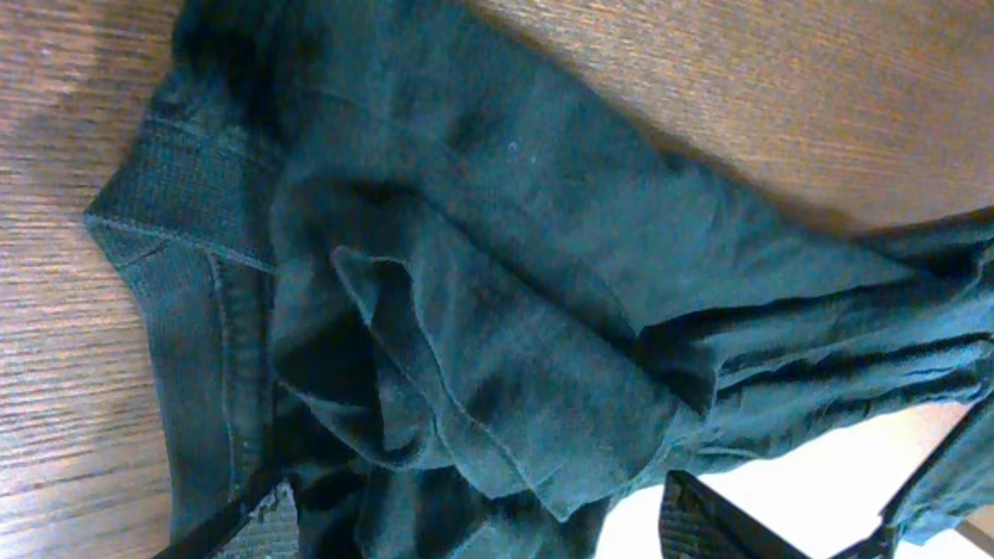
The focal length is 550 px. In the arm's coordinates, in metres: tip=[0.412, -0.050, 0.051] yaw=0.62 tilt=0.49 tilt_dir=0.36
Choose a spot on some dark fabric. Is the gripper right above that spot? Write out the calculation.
Dark fabric: pixel (490, 316)
Where the gripper would land: (412, 395)
Offset right in the image ≈ 0.024 m
Offset up in the image ≈ 0.008 m
Image right, in the arm's axes = (cos(yaw), sin(yaw)) = (cos(0.62), sin(0.62)) = (0.814, 0.581)
Image up, in the arm's axes = (-sin(yaw), cos(yaw)) = (-0.581, 0.814)
Move = offset right × image right + offset up × image up = 0.024 × (0.814, 0.581) + 0.008 × (-0.581, 0.814) = (0.015, 0.020) m
Target = tip + move = (0.412, -0.050) + (0.015, 0.020) = (0.427, -0.030) m
Distance to move = √(0.015² + 0.020²) = 0.025 m
Lined up (within 0.02 m)? 0.025 ≥ 0.02, so no
